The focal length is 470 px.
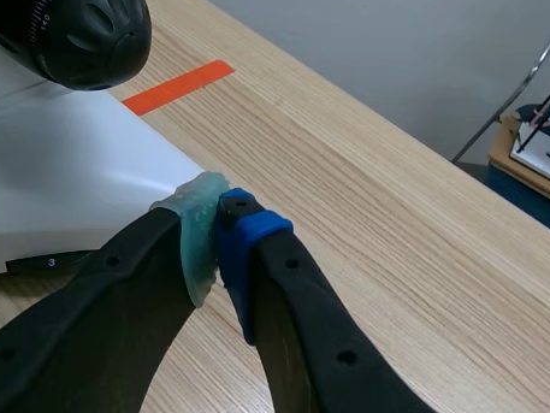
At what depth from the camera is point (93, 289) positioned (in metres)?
0.080

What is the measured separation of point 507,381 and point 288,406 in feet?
0.767

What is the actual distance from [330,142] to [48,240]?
221 millimetres

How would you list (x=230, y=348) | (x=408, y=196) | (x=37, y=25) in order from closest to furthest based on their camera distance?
(x=37, y=25) < (x=230, y=348) < (x=408, y=196)

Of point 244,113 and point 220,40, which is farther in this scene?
point 220,40

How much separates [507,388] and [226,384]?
0.512 ft

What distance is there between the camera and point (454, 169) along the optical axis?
381 millimetres

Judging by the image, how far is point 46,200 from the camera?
207mm

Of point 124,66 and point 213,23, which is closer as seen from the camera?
point 124,66

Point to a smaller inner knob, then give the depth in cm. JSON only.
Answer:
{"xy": [106, 19], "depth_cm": 15.9}

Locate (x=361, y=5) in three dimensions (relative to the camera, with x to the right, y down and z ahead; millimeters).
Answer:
(198, -462, 1076)

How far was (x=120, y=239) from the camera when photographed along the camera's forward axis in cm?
9.7

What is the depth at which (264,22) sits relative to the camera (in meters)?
1.087

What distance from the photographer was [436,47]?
1131 mm

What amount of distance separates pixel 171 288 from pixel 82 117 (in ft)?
0.518

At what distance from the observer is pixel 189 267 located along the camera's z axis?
4.51 inches

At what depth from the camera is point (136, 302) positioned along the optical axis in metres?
0.090

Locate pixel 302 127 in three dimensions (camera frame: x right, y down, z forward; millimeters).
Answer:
(21, -62, 370)
